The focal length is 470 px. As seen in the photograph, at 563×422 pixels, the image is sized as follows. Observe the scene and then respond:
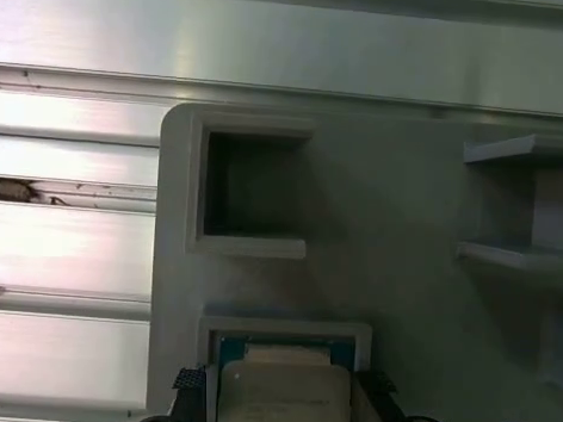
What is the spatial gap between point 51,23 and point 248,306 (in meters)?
0.123

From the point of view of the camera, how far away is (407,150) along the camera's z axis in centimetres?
16.9

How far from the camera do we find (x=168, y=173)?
0.163m

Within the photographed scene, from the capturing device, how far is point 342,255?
16.9cm

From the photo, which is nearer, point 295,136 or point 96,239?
point 295,136

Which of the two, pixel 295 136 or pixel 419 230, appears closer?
pixel 295 136

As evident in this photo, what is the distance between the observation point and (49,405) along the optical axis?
170 millimetres

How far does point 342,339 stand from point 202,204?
0.068m

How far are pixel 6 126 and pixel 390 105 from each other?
0.140 metres

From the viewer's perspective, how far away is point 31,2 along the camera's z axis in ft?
0.528

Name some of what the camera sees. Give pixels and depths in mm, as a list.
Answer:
- grey tray [395,234]: 170 mm

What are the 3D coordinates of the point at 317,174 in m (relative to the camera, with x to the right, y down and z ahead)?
(0.013, -0.013, 0.167)

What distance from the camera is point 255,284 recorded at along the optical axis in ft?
0.546

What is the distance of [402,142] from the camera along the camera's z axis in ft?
0.554

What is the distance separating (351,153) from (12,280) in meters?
0.131

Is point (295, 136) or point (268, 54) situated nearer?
point (295, 136)

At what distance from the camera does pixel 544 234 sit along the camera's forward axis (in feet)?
0.546

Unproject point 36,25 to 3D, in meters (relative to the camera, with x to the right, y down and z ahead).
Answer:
(-0.088, -0.066, 0.162)
